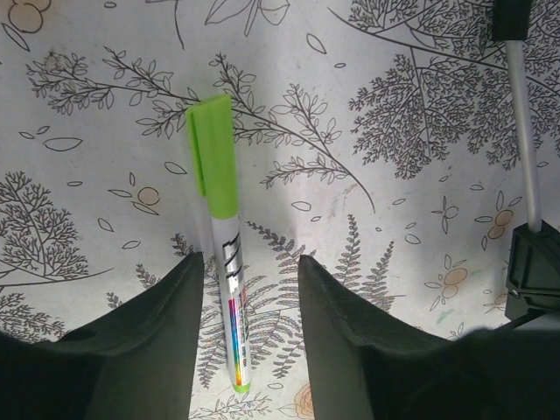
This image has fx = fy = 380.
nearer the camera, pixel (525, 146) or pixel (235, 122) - pixel (235, 122)
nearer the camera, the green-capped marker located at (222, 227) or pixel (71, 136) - pixel (71, 136)
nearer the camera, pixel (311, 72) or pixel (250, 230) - pixel (311, 72)
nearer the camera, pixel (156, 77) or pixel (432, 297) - pixel (156, 77)
